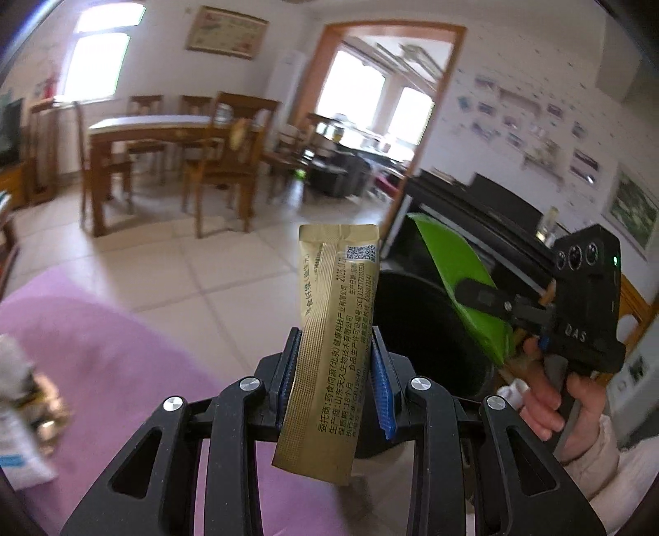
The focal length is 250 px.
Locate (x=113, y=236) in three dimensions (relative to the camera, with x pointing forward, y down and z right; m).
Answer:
(1.291, -0.281, -1.525)

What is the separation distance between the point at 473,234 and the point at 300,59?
9.591 feet

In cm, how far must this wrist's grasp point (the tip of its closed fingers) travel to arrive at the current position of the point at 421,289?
36.8

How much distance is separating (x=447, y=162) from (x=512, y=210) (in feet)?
2.295

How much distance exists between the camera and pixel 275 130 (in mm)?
2834

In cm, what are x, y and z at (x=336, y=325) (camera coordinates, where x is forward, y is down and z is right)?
(11.2, 2.2, 0.3)

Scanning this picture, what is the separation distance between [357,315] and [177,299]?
4.143 ft

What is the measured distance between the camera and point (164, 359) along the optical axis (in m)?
0.184

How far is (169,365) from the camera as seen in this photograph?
182 mm

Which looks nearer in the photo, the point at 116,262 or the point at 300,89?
the point at 116,262

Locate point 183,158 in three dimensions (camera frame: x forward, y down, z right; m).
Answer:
(2.263, -1.297, -1.635)

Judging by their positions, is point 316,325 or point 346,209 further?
point 346,209

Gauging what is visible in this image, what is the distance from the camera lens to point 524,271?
3.872 feet

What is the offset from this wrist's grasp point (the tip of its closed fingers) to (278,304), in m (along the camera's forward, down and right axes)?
(1.190, 0.113, -0.273)

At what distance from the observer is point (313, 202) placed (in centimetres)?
275.4

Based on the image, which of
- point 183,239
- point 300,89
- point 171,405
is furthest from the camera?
point 300,89

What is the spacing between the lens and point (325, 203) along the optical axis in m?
2.881

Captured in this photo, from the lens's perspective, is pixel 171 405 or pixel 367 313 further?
pixel 367 313

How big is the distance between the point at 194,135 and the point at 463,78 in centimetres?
223.5

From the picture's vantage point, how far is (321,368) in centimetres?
10.2

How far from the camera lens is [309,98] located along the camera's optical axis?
2826mm

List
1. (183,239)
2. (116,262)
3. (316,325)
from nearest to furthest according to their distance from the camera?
(316,325) < (116,262) < (183,239)

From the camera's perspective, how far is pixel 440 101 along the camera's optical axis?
1705 mm

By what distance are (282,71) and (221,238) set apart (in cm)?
237.0

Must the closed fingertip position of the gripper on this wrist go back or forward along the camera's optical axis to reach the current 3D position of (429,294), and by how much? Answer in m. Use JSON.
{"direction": "forward", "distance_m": 0.324}

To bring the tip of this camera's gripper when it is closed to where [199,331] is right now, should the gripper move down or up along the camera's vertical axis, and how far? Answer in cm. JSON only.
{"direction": "down", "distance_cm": 21.4}

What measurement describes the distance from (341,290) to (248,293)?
1.277 meters
